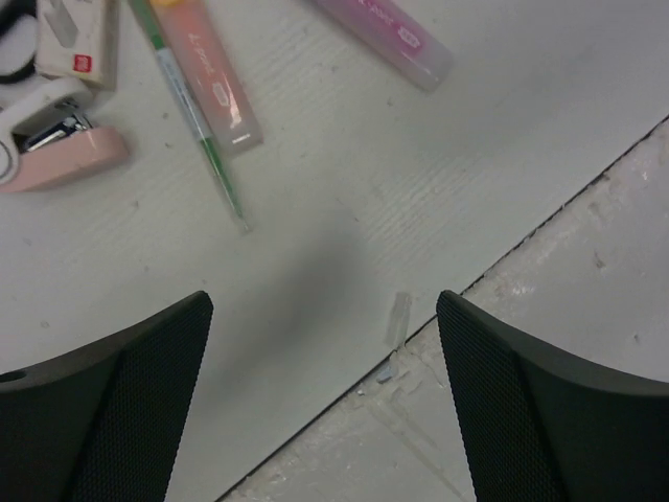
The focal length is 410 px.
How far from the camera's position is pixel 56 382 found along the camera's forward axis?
2.94 inches

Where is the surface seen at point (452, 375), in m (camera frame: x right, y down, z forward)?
(0.036, 0.039, 0.131)

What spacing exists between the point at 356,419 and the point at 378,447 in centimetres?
2.3

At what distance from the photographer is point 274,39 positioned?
217 millimetres

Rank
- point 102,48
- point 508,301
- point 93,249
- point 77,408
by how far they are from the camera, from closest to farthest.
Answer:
1. point 77,408
2. point 102,48
3. point 93,249
4. point 508,301

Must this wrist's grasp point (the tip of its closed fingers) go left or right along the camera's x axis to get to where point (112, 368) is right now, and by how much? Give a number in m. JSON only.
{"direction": "left", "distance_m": 0.041}

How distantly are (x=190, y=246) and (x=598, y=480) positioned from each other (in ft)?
0.69

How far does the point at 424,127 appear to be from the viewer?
0.23 metres

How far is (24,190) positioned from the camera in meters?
0.20

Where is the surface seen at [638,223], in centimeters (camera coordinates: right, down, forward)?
(18.4, -1.9, 24.9)

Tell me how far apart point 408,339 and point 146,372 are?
0.17 m

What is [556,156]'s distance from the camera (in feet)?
0.80

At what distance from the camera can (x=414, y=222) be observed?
0.785 ft

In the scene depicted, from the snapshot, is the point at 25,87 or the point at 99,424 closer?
the point at 99,424

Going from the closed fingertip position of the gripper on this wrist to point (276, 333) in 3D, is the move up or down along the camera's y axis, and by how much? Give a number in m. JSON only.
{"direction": "down", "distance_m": 0.022}

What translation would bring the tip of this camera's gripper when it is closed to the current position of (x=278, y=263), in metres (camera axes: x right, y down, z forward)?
(-0.028, -0.019, 0.086)

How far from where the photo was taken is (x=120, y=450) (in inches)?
3.55

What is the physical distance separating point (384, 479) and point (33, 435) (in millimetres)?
234

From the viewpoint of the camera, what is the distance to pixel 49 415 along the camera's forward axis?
0.224 feet

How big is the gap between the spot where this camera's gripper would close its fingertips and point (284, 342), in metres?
0.10

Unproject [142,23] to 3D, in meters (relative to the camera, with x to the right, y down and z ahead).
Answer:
(-0.102, -0.118, 0.207)

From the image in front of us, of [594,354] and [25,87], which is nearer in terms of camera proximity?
[25,87]

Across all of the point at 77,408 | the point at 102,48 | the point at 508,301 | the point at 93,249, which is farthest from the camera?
the point at 508,301

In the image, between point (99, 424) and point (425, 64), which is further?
point (425, 64)

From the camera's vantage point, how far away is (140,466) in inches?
3.88

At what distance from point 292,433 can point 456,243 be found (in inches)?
6.03

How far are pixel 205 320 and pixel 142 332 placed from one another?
41 mm
